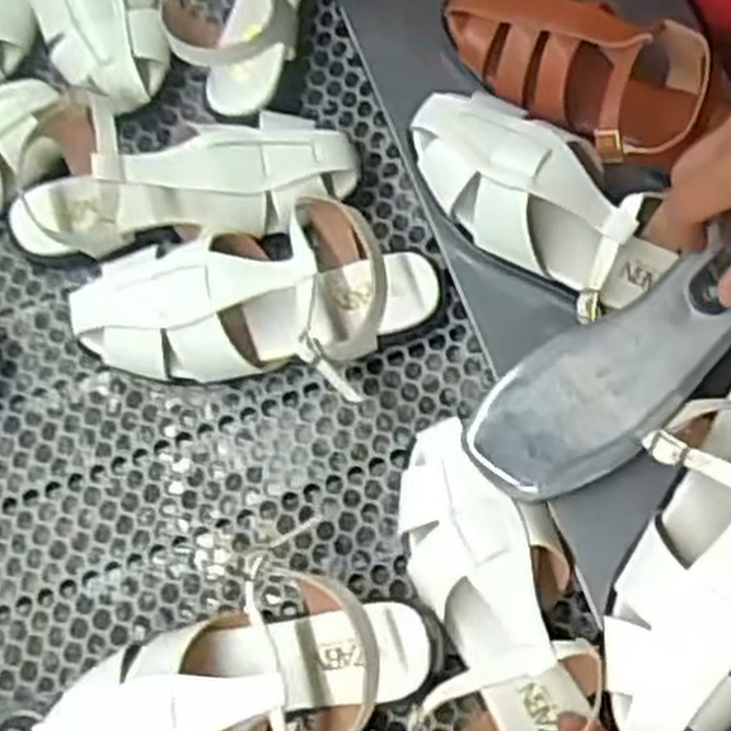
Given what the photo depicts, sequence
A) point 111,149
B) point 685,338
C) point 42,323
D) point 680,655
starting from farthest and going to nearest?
1. point 42,323
2. point 111,149
3. point 685,338
4. point 680,655

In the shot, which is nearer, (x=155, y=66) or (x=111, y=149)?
(x=111, y=149)

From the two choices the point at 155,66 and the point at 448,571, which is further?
the point at 155,66

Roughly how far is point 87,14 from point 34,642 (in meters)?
0.440

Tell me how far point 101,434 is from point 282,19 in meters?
0.316

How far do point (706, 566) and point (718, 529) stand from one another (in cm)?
3.0

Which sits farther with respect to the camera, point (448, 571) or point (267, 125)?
point (267, 125)

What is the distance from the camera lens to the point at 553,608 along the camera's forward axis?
63.3cm

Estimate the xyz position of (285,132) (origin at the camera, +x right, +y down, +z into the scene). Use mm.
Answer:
(-54, -161, 703)

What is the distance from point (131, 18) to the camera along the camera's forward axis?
29.93 inches

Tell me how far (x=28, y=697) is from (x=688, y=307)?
1.594 feet

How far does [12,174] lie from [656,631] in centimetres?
54.1

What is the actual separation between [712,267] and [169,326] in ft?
1.151

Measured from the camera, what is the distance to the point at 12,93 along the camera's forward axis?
758 millimetres

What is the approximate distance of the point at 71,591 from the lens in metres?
0.684

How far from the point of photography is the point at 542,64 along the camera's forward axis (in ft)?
2.299

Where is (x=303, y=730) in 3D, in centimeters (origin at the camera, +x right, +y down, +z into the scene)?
(-3.6, 22.0, 61.0)

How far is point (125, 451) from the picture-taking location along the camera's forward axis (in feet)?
2.325

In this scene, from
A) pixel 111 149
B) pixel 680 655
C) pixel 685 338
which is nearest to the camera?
pixel 680 655

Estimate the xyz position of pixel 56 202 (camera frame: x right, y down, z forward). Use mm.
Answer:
(-219, -117, 747)

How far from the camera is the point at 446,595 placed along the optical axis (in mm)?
606

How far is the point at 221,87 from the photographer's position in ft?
2.457

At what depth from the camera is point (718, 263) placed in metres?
0.601
